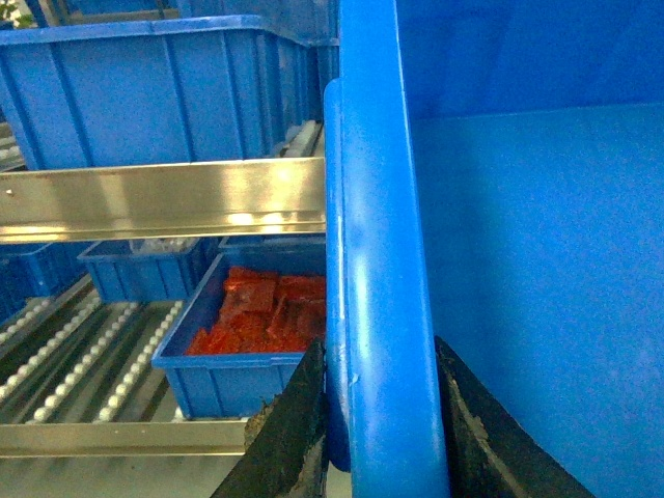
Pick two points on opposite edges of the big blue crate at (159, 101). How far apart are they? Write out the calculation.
Real size ≈ 15.2 cm
Edge pixels: (155, 21), (163, 162)
Size in pixels = √((163 - 155)² + (162 - 21)²) = 141 px
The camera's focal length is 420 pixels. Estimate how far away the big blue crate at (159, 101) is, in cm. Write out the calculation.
Distance from the camera = focal length · real size / size in pixels = 420 · 15.2 / 141 = 45.3 cm
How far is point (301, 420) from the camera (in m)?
0.072
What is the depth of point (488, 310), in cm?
23.1
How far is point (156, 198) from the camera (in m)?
0.523
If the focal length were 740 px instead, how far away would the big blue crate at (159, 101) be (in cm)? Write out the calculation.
Distance from the camera = focal length · real size / size in pixels = 740 · 15.2 / 141 = 79.8 cm
